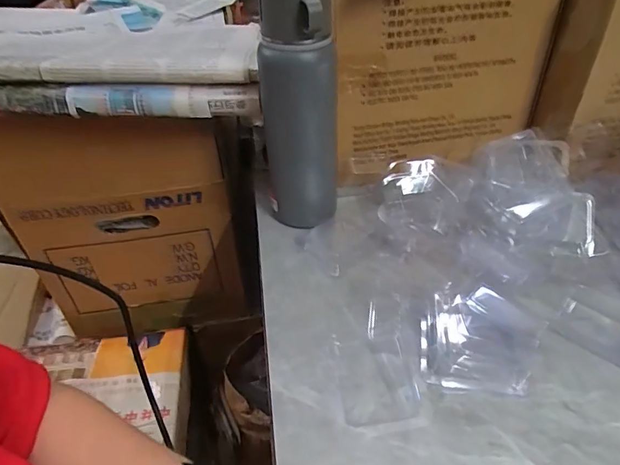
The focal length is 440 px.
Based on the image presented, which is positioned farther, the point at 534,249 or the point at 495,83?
the point at 495,83

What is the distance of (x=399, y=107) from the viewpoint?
54.6 centimetres

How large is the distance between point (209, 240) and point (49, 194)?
0.778 feet

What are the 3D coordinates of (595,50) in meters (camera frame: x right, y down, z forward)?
(0.323, -0.205, 0.477)

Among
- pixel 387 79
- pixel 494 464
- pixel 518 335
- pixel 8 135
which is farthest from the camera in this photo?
pixel 8 135

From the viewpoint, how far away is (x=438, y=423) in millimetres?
347

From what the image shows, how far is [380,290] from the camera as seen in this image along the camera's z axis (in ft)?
1.493

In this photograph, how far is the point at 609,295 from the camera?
1.439 ft

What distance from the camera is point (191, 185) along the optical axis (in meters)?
0.652

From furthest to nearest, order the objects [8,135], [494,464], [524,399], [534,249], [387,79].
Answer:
1. [8,135]
2. [387,79]
3. [534,249]
4. [524,399]
5. [494,464]

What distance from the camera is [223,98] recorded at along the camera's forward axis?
496mm

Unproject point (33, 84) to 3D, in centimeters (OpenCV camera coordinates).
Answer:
(-29.9, -16.1, 48.0)

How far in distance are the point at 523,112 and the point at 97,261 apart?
690 millimetres

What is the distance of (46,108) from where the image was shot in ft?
1.608

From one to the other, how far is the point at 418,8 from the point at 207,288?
57.5 cm

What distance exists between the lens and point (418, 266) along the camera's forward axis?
467 millimetres

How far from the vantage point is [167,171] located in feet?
2.046

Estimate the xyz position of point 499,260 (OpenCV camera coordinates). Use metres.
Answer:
(0.204, 0.030, 0.462)

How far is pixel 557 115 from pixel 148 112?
0.493 m

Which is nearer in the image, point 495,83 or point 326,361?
point 326,361

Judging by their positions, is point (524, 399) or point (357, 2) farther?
point (357, 2)

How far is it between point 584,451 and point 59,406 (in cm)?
38.1

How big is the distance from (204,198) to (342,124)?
0.252 meters
